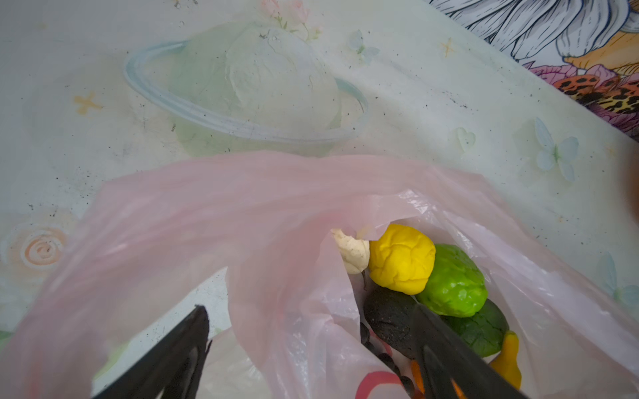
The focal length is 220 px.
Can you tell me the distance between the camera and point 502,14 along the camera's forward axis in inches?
13.28

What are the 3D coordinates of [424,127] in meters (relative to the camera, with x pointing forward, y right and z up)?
(0.317, 0.160, 0.086)

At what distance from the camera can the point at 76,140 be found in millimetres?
215

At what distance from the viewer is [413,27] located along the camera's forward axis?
13.17 inches

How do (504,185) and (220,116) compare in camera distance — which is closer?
(220,116)

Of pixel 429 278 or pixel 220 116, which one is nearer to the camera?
pixel 429 278

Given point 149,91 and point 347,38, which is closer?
point 149,91

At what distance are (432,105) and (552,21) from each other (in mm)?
207

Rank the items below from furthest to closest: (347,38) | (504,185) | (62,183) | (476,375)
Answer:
(504,185), (347,38), (62,183), (476,375)

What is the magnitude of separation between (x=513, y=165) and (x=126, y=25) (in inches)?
21.28

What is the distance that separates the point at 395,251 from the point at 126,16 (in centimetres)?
36.1

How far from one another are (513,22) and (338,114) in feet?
1.036

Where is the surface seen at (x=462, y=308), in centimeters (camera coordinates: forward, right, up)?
(21.7, 14.6, -10.5)

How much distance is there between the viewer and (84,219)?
0.207 metres

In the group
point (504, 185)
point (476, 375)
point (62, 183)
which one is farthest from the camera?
point (504, 185)

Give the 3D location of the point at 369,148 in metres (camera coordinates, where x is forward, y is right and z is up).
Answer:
(0.292, 0.076, 0.053)

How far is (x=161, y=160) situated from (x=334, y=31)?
0.262 metres

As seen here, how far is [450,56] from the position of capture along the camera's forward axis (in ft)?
1.133

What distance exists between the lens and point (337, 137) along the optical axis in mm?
283

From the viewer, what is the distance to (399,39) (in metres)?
0.325

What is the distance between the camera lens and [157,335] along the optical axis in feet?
0.694

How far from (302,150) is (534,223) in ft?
1.233

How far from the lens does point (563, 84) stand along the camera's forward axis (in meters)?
0.405
